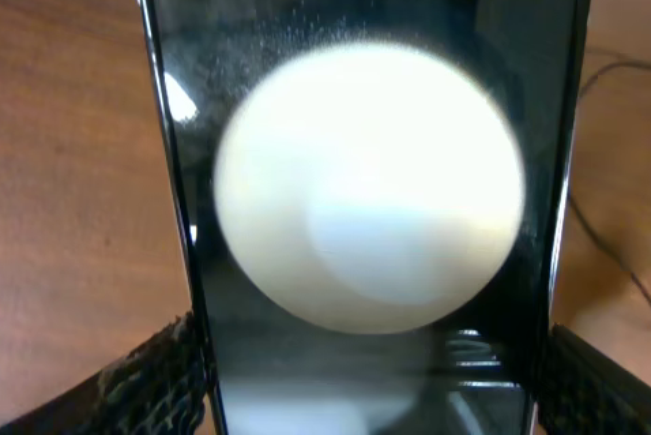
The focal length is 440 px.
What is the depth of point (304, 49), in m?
0.081
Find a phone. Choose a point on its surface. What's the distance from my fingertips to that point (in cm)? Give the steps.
Where the fingertips would meet: at (376, 347), depth ≈ 9.5 cm
Phone: at (368, 190), depth ≈ 8.8 cm
Forward = object depth − fingertip depth = 8.8 − 9.5 = -0.7 cm
Right of the fingertips ≈ -0.2 cm
Down from the fingertips ≈ -3.4 cm
Total distance = √(forward² + right² + down²) = √((-0.7)² + (-0.2)² + (-3.4)²) = 3.5 cm
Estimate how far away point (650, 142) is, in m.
0.539
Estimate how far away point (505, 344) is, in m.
0.097
